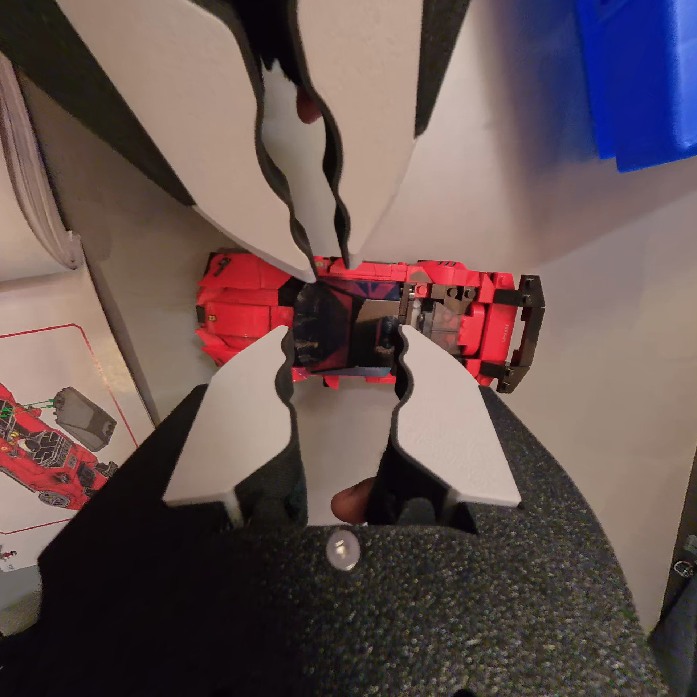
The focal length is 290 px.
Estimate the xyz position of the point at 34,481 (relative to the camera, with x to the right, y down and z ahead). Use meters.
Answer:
(-0.192, 0.081, 0.179)

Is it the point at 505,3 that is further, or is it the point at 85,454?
the point at 85,454

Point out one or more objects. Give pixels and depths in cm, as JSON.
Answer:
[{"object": "instruction booklet", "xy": [56, 415], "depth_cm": 16.8}, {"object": "white table", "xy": [584, 339], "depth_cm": 20.8}, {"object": "red Lego car", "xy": [377, 320], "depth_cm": 14.2}]

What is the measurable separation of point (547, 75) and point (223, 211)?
19.4 centimetres

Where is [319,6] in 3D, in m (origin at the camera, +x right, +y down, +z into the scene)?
(-0.006, -0.066, 0.056)

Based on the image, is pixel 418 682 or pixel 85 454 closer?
pixel 418 682

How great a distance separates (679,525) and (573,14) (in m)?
0.416

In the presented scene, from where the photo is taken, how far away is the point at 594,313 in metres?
0.204

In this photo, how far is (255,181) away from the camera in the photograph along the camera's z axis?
80 mm

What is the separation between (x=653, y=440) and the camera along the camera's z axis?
0.802 feet

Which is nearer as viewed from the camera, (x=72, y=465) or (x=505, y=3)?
(x=505, y=3)

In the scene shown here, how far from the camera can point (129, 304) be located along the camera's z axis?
0.528 ft

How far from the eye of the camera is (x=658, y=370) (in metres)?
0.225

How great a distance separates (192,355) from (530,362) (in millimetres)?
192

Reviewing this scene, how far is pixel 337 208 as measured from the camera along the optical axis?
0.104 metres

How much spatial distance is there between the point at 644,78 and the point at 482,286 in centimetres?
9.9

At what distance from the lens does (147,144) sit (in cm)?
6.8

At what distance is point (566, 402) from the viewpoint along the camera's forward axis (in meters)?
0.222
